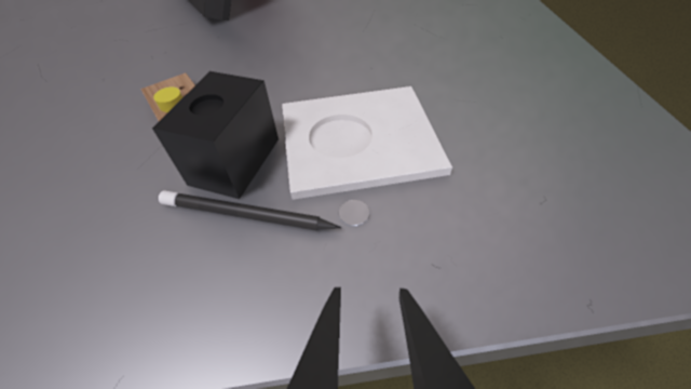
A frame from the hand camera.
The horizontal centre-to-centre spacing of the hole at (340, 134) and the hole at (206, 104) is 3 inches.
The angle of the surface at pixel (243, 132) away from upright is 0 degrees.
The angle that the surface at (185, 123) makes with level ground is 0 degrees.
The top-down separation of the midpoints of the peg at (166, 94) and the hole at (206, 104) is 3 inches.
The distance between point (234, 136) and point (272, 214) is 2 inches.
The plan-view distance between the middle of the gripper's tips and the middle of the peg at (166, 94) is 9 inches.
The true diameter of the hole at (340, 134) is 2 inches.
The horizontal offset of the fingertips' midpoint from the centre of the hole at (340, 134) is 6 inches.
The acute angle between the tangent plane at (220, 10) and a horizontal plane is 90 degrees.
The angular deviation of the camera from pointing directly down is 39 degrees.
